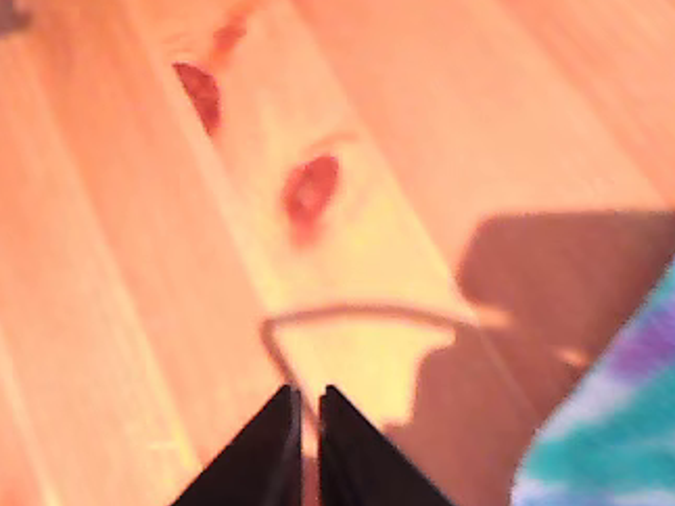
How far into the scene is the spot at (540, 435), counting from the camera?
Roughly 256 mm
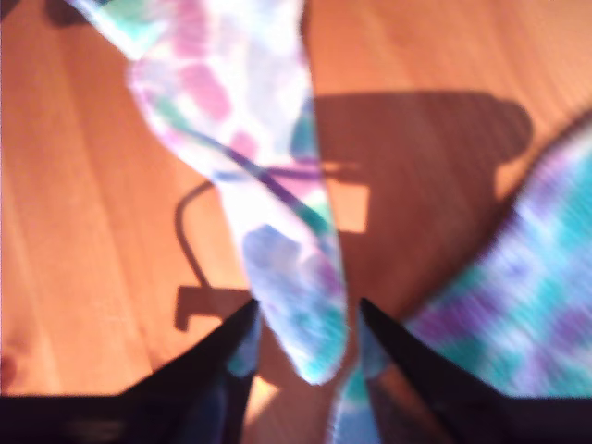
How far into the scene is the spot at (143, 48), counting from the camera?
Roughly 192 mm
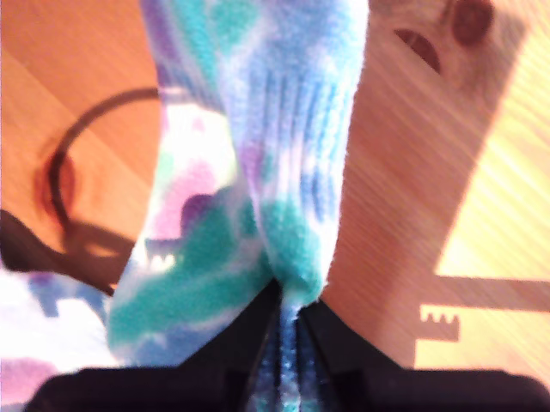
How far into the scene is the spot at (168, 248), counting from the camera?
Roughly 137 mm
